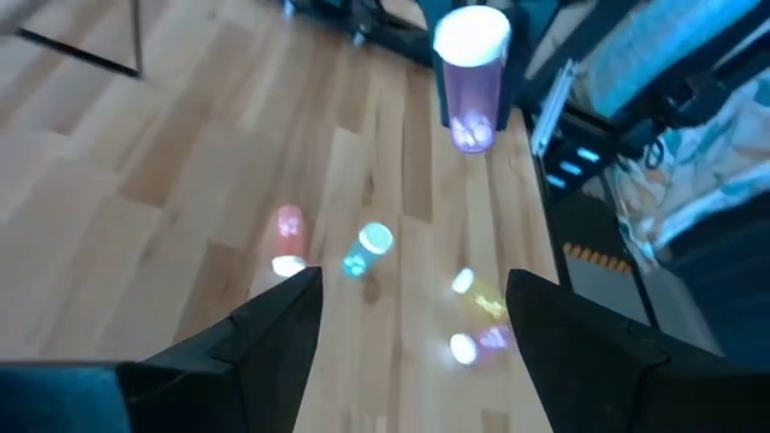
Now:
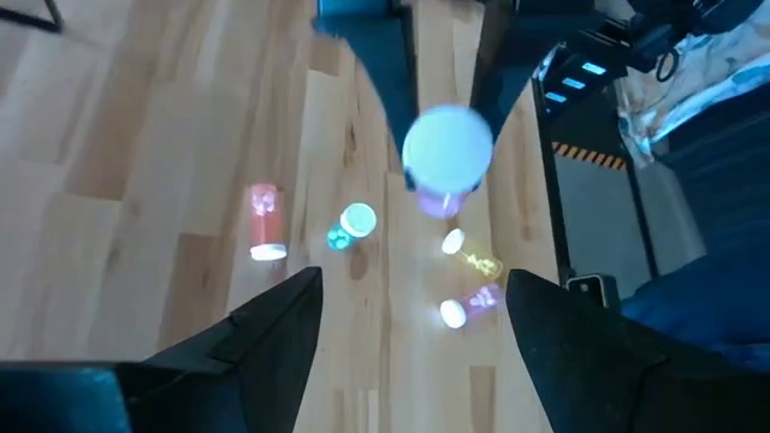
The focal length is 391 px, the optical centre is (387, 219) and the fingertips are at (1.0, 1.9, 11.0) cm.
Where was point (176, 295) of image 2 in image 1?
[196, 297]
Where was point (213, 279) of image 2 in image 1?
[233, 289]
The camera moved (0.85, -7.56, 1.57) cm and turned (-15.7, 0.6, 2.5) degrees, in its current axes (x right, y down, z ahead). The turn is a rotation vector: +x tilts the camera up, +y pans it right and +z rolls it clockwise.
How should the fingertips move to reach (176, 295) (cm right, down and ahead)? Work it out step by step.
Same point in image 1: (196, 297)
Lens distortion: small
Without the rotation = (196, 297) rotated by (15.7, -0.6, -2.5) degrees = (196, 197)
Shift in y = 197 − 295 = -98 px
Pixels from centre = 197 − 219 = -22 px
Depth = (focal length × move down − pixels from centre × move ahead) ÷ shift = (391 × (-7.56) − (-22) × 1.57) ÷ (-98) = (-2955.96 − (-34.54)) ÷ (-98) = -2921.42 ÷ (-98) = 29.8 cm
Right of the camera ≈ -16.2 cm
Down from the camera ≈ 5.8 cm
Offset = (right, down, depth) − fingertips = (-16.2, 5.8, 29.8) − (1.0, 1.9, 11.0) = (-17.2, 3.9, 18.8) cm
Between the fingers? no
